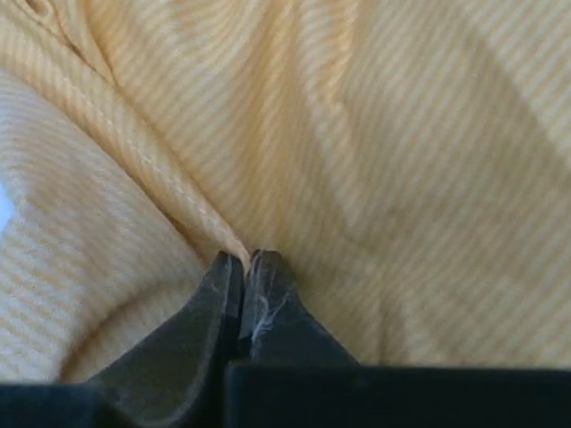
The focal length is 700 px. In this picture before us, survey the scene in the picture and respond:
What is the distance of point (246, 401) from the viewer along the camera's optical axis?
1.34 inches

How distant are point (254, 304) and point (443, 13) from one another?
6.1 centimetres

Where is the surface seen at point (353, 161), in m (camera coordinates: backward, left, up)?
(-0.130, -0.013, 0.010)

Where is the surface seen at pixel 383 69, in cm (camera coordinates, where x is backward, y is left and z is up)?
(-12.8, -1.8, 2.7)

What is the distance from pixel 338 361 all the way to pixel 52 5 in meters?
0.120

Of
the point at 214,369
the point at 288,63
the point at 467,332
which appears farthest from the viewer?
the point at 288,63

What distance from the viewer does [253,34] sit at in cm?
14.2

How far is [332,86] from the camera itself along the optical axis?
0.134 metres

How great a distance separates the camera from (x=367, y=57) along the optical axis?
131mm

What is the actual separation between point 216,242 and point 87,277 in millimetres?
27

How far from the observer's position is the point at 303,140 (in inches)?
5.34

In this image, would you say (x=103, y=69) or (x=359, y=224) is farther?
(x=103, y=69)

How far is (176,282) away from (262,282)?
0.105 feet

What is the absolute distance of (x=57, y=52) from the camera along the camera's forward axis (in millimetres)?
157

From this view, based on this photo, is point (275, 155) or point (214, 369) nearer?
point (214, 369)

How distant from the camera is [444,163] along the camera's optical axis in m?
0.120

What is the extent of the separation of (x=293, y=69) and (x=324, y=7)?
0.54 inches

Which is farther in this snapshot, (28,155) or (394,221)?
(28,155)

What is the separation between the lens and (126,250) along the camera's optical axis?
5.71 inches

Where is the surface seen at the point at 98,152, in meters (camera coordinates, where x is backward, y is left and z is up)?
(-0.153, 0.041, 0.014)

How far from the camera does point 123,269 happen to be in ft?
0.470

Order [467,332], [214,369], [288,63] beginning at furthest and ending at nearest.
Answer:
[288,63] > [467,332] > [214,369]

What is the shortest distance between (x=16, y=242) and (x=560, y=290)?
102 millimetres
